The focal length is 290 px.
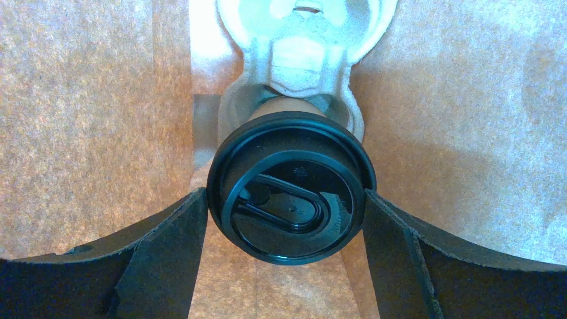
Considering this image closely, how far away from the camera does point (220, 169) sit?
0.140 metres

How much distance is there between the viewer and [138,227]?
0.310 ft

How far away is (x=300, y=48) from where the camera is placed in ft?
0.744

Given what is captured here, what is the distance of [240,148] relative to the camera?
0.137m

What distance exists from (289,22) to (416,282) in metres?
0.211

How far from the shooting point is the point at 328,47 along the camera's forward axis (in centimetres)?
22.4

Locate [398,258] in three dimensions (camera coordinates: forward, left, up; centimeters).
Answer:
(10.1, -3.9, -3.4)

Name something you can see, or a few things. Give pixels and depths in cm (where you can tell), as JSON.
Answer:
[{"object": "paper bag", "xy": [93, 99]}, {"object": "grey tray", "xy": [303, 53], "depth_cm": 22.8}, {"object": "coffee cup", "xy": [283, 106]}]

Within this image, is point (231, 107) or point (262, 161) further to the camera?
point (231, 107)

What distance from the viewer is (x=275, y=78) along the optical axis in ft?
0.787

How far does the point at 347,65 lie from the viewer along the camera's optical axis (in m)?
0.227

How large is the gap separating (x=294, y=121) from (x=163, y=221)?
7.0cm

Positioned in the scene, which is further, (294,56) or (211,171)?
(294,56)

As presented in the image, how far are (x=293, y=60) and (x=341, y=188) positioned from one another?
0.137m

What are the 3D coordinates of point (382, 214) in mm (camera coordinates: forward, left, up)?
(117, -39, -21)

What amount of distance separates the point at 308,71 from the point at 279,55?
27mm

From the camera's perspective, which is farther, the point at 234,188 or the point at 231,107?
the point at 231,107

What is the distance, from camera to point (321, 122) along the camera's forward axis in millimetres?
134
